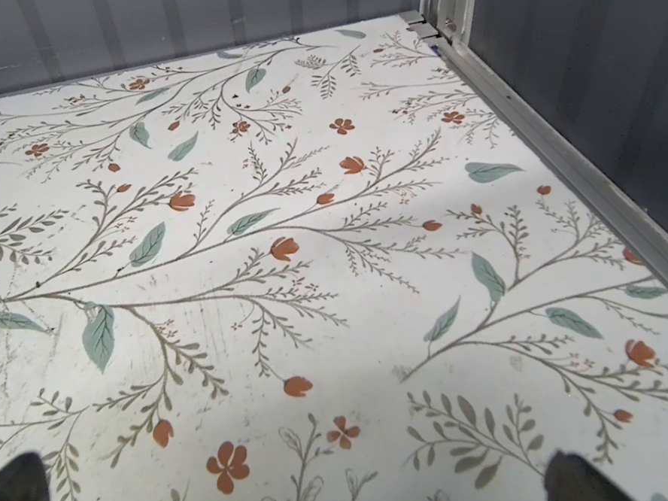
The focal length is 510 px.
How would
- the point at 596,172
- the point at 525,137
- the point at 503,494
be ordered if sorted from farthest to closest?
the point at 596,172, the point at 525,137, the point at 503,494

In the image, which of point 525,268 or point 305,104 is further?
point 305,104

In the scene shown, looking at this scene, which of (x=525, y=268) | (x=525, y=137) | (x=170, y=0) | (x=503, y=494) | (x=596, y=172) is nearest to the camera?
(x=503, y=494)

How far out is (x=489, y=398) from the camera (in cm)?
21.8

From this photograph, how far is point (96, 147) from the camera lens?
33.3cm

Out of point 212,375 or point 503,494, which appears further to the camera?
point 212,375

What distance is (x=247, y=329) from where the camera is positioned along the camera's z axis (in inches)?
9.48

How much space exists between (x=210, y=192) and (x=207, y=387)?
12.0 centimetres

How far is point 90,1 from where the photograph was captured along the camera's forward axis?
1.292ft

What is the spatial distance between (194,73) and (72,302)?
8.37 inches

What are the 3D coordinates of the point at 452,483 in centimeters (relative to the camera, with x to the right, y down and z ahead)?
(4.2, 7.8, 19.8)

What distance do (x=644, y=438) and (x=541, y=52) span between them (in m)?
0.270

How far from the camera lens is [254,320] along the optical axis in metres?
0.243

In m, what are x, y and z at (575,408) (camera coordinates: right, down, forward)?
(0.094, 0.057, 0.214)

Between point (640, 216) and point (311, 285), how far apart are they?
7.18 inches

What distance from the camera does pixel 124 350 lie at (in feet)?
0.769

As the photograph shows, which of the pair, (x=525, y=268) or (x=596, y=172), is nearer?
(x=525, y=268)

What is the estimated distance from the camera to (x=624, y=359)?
0.743 feet

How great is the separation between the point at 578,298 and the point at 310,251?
129 mm

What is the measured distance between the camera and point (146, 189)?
304mm

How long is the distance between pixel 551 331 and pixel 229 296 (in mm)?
149

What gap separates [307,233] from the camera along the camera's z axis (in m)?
0.277

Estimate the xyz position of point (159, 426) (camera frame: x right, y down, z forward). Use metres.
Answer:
(-0.073, 0.067, 0.213)
